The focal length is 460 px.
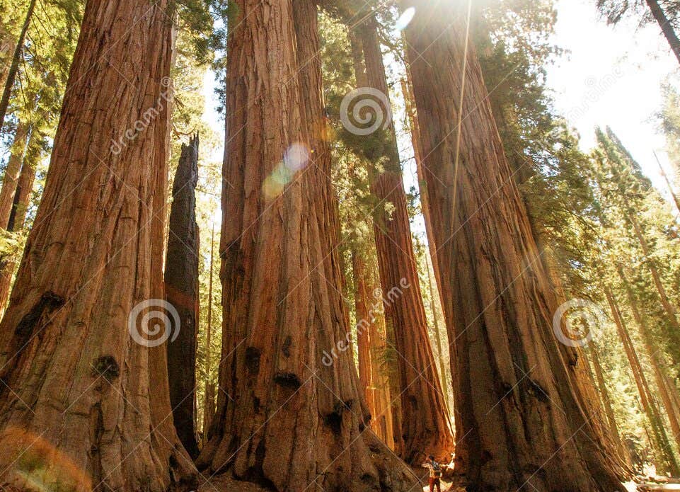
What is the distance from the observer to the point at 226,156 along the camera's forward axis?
534 centimetres

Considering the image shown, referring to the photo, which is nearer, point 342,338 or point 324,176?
point 342,338

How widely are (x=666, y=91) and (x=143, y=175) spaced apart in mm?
16460

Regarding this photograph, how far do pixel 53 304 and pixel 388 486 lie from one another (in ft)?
10.3

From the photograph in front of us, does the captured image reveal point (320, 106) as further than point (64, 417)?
Yes

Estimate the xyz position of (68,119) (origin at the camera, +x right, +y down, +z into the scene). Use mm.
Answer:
(-2425, -1128, 3710)

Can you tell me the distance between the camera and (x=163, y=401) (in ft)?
12.2

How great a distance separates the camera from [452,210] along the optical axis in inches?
252

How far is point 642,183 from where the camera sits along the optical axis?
32.2 meters

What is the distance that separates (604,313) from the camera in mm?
21058

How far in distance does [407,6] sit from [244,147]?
17.0 ft

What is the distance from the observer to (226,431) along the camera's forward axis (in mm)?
4338

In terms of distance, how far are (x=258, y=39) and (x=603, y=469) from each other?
5994 millimetres

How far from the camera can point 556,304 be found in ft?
20.1

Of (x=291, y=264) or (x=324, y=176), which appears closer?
(x=291, y=264)

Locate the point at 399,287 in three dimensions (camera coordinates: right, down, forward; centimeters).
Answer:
(105, 80, 943)

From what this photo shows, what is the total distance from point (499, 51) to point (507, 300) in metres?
5.83

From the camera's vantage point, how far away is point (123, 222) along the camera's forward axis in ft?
11.4

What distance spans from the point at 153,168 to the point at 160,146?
306mm

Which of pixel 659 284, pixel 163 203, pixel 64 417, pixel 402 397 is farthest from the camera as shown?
pixel 659 284

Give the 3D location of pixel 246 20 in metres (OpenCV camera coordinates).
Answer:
(-1.24, -2.90, 5.71)

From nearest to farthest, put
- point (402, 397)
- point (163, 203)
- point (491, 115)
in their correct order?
point (163, 203) → point (491, 115) → point (402, 397)

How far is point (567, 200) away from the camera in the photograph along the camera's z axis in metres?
11.0
